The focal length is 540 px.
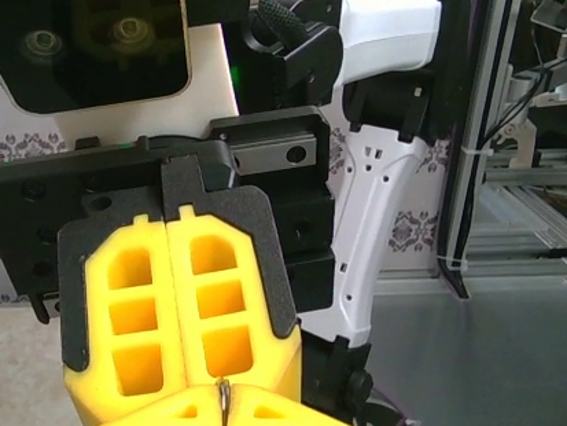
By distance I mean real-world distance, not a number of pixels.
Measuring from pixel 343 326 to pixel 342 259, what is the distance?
5.9cm

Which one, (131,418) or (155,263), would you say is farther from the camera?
(155,263)

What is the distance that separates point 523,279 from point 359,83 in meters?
0.540

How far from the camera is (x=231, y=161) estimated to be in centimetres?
14.1

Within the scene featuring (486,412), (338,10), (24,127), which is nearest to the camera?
(338,10)

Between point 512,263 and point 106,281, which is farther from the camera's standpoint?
point 512,263

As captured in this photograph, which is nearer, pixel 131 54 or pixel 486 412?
pixel 131 54

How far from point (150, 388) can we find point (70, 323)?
23 mm

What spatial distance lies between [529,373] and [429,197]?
0.883 ft

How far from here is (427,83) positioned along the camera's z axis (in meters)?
0.458

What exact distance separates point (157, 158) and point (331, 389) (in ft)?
1.240

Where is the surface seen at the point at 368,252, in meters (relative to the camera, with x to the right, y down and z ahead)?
(0.073, 0.034, 0.482)

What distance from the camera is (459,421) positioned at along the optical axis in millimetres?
613

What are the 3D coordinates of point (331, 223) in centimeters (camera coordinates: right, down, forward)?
(1.5, 0.3, 17.5)

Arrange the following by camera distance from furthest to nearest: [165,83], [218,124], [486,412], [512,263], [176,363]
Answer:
1. [512,263]
2. [486,412]
3. [218,124]
4. [165,83]
5. [176,363]

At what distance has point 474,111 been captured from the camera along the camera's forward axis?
0.745m

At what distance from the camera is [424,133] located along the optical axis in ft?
1.549

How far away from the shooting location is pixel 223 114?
0.163 meters

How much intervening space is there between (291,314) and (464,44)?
399mm

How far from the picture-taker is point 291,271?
0.176 m

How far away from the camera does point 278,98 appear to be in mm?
256

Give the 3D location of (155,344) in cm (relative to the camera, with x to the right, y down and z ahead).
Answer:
(-2.7, 2.8, 11.2)

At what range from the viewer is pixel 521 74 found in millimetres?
776
